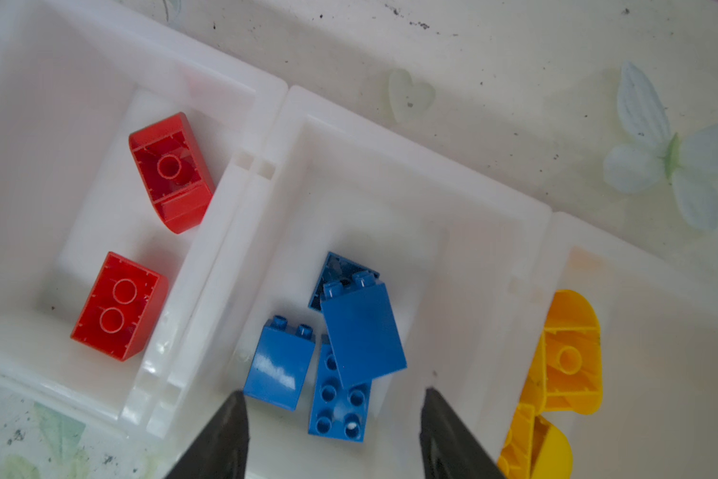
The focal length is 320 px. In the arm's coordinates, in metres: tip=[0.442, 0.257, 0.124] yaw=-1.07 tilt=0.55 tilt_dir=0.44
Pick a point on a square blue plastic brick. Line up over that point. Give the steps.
Square blue plastic brick: pixel (360, 324)
Spot straight below the gripper: (333, 348)
Error right in the picture ≈ 0.013 m
Error up in the picture ≈ 0.010 m
Picture right, in the arm's axes = (cos(yaw), sin(yaw)) = (cos(-1.07), sin(-1.07)) = (0.480, -0.877)
Picture up, in the arm's axes = (-sin(yaw), cos(yaw)) = (0.877, 0.480)
Move = error right * picture right + error up * picture up = 0.013 * (0.480, -0.877) + 0.010 * (0.877, 0.480) = (0.015, -0.007) m
New position = tip + move = (0.442, 0.257) + (0.015, -0.007) = (0.457, 0.250) m
Length of the move = sqrt(0.015^2 + (-0.007)^2) = 0.017 m
Lined up already (within 0.02 m)? 0.017 < 0.02, so yes
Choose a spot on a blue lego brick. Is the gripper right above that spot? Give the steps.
Blue lego brick: pixel (284, 352)
Spot straight below the gripper: (333, 348)
Error right in the picture ≈ -0.026 m
Error up in the picture ≈ -0.013 m
Picture right, in the arm's axes = (cos(yaw), sin(yaw)) = (cos(-1.07), sin(-1.07)) = (0.480, -0.877)
Picture up, in the arm's axes = (-sin(yaw), cos(yaw)) = (0.877, 0.480)
Move = error right * picture right + error up * picture up = -0.026 * (0.480, -0.877) + (-0.013) * (0.877, 0.480) = (-0.024, 0.017) m
New position = tip + move = (0.442, 0.257) + (-0.024, 0.017) = (0.418, 0.274) m
Length of the move = sqrt((-0.024)^2 + 0.017^2) = 0.029 m
Lined up (within 0.02 m)? 0.029 >= 0.02, so no
